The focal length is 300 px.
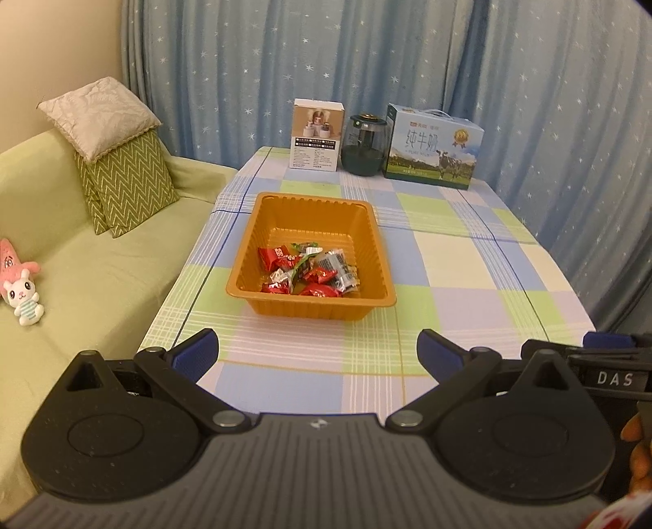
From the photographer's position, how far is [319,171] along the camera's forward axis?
0.829m

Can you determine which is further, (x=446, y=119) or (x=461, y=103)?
(x=461, y=103)

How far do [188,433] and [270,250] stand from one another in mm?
432

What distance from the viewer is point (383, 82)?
3.179 feet

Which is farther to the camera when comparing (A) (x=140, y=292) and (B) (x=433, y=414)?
(A) (x=140, y=292)

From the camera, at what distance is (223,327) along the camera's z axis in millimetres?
392

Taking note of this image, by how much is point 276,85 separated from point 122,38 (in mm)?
962

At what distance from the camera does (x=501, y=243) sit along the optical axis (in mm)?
633

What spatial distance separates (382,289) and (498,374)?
1.061ft

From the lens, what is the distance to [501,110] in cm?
83.1

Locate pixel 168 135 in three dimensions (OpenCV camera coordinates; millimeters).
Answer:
(-771, -632, 1348)

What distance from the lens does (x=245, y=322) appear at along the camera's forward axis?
0.405 m

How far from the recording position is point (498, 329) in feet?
1.400

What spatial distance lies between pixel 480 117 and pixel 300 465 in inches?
43.27

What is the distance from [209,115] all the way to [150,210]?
20.32 inches

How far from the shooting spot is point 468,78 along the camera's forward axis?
2.734 ft

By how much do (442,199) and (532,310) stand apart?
411 mm

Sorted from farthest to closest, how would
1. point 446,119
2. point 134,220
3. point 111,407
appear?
point 134,220, point 446,119, point 111,407

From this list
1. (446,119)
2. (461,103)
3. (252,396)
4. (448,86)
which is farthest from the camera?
(461,103)

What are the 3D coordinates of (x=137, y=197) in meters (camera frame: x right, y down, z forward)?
(-0.744, -0.246, 1.082)

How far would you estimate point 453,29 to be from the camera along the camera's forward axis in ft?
2.244

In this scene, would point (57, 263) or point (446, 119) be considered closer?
point (446, 119)

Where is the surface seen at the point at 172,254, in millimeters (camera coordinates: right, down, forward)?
(-524, -11, 1006)
